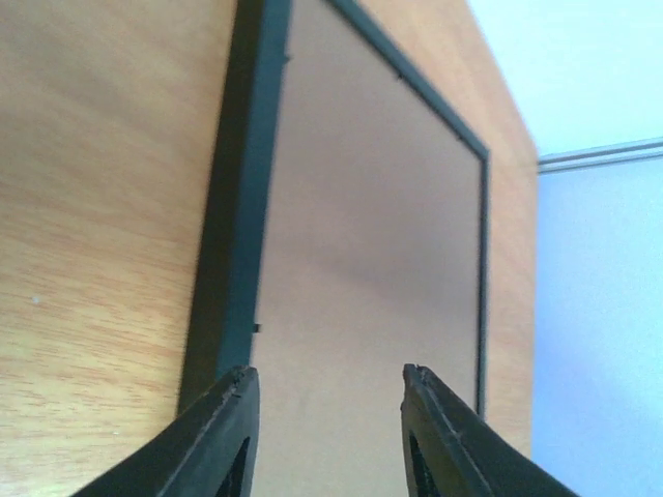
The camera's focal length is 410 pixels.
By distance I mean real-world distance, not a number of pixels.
The estimated distance from the spot at pixel [208, 203] to the spot at pixel [52, 253] is 0.068 m.
The photo places the spot at pixel [103, 357] at a depth of 0.154 m.
The additional distance from the camera to the spot at pixel [467, 155], beyond the spot at pixel [66, 267], is 0.274 m.
From the look of it, the spot at pixel [52, 253] is 0.143 m from the camera.
Of the spot at pixel [279, 174] and the spot at pixel [556, 279], the shallower in depth is the spot at pixel [279, 174].
The distance from the spot at pixel [103, 357] to the spot at pixel [279, 174] is 0.115 m.
Measured from the camera, the spot at pixel [208, 203] is 0.191 m away.
